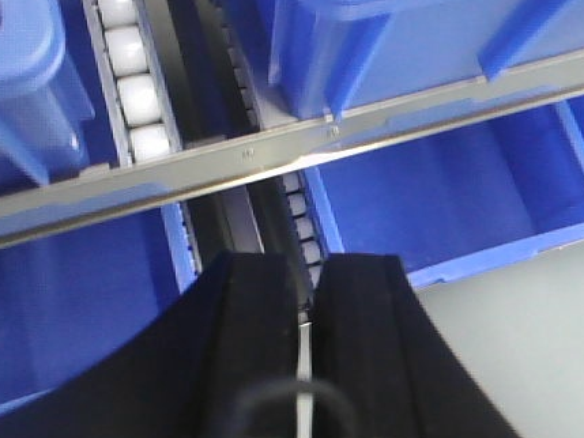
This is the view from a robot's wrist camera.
**Question:** Of the spot at pixel (315, 365) and the spot at pixel (40, 310), which is a longer way from the camera? Answer in a sentence.
**Answer:** It would be the spot at pixel (40, 310).

**Question:** For this photo, is the spot at pixel (6, 33) or the spot at pixel (169, 324) closer to the camera? Answer in a sentence.
**Answer:** The spot at pixel (169, 324) is closer.

**Question:** How far away does the spot at pixel (494, 362) sit from the point where this was shot? Tell me briefly.
**Answer:** Close to 1090 mm.

**Question:** Tell me the distance from the viewpoint to the spot at pixel (353, 93). Tell me briefly.
**Answer:** About 360 mm from the camera.

**Question:** What's the length of the vector from the spot at pixel (494, 362) to the spot at pixel (464, 226)? Tell me briefly.
**Answer:** 248 mm or so.

**Question:** Checking: how far is the spot at pixel (464, 226) from my camera right now? Tell me briefly.
**Answer:** Looks like 984 mm.

